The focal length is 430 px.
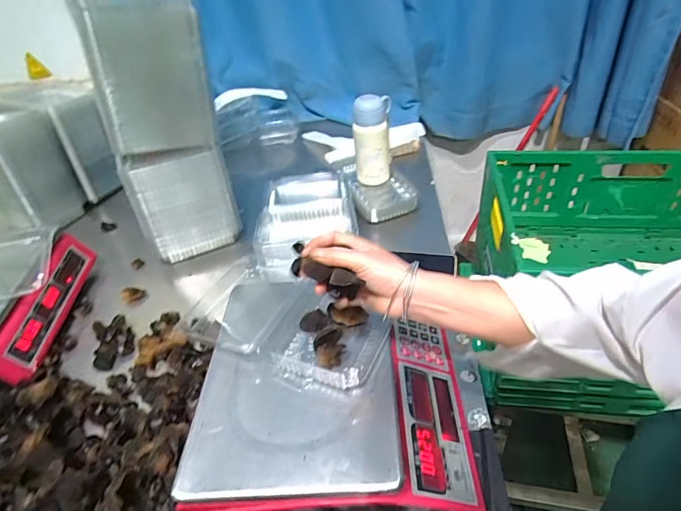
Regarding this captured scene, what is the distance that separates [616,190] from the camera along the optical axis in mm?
874

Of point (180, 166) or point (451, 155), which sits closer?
point (180, 166)

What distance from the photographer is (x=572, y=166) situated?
87.4 cm

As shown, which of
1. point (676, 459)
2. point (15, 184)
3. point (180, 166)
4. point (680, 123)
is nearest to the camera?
point (676, 459)

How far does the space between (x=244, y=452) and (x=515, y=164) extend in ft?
2.445

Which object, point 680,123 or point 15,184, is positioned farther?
point 680,123

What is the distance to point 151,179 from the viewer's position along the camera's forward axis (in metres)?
0.762

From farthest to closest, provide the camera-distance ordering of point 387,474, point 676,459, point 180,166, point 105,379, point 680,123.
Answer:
1. point 680,123
2. point 180,166
3. point 105,379
4. point 387,474
5. point 676,459

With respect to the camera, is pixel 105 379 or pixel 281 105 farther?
pixel 281 105

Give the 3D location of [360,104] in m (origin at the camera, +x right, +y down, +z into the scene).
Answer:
(0.042, -0.308, 0.877)

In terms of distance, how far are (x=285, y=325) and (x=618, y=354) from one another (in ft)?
1.219

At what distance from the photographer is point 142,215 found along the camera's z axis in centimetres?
79.7

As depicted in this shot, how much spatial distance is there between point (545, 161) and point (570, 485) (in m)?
0.901

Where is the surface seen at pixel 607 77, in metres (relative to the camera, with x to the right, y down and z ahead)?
(0.727, -0.483, 1.136)

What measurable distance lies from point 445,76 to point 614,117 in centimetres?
50.2

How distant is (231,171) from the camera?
1.352 m

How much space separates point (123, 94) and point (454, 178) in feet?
3.755

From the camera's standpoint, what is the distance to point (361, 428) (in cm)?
44.5

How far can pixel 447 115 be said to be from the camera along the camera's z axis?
1344 mm

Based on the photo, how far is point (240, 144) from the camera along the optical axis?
4.291ft

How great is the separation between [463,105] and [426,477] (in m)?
1.181

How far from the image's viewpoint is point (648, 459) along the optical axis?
0.815ft

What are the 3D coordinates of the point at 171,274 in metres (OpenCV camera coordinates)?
(-0.334, 0.037, 0.870)
